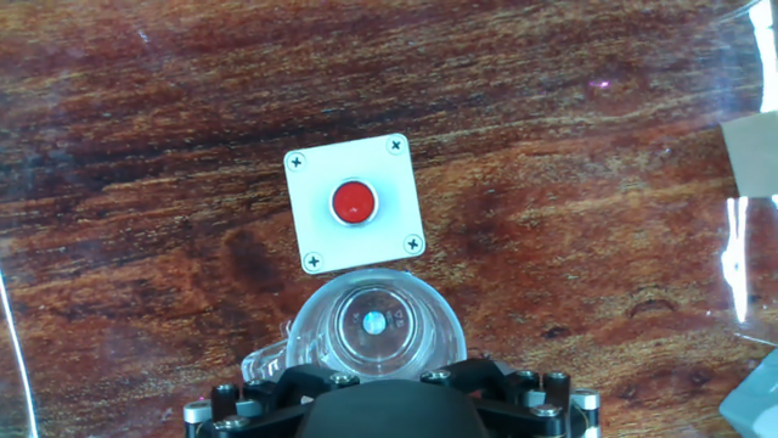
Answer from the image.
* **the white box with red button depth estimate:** 12.3 inches
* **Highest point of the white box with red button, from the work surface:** 3.8 inches
